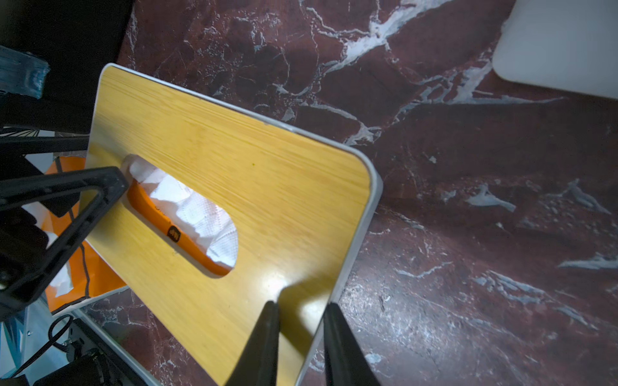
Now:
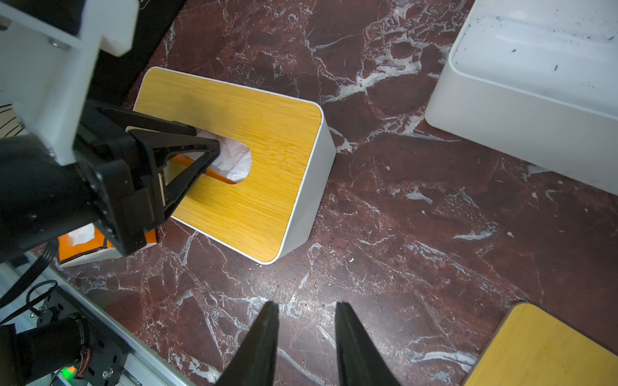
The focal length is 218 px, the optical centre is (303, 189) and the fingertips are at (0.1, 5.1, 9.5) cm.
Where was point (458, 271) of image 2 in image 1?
[573, 320]
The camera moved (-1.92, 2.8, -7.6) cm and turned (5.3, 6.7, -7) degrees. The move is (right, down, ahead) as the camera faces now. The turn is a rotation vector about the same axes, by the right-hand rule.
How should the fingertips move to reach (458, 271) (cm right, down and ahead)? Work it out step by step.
Match in image 1: (573, 320)
Lens distortion: small
Corrected for the turn = (573, 320) rotated by (-5.3, -6.7, 7) degrees = (513, 360)
Parallax in y = 360 - 271 = 89 px
Pixels from centre = 360 - 189 = 171 px
Depth = (focal length * move down - pixels from centre * move ahead) / parallax = (218 * 2.8 - 171 * (-7.6)) / 89 = (610.4 - (-1299.6)) / 89 = 1910 / 89 = 21.5 cm
Right of the camera ~ 15.4 cm
Down from the camera ~ 7.6 cm
From the fingertips = (right, down, depth) - fingertips = (15.4, 7.6, 21.5) - (0.1, 5.1, 9.5) = (15.3, 2.5, 12.0) cm
Between the fingers? no
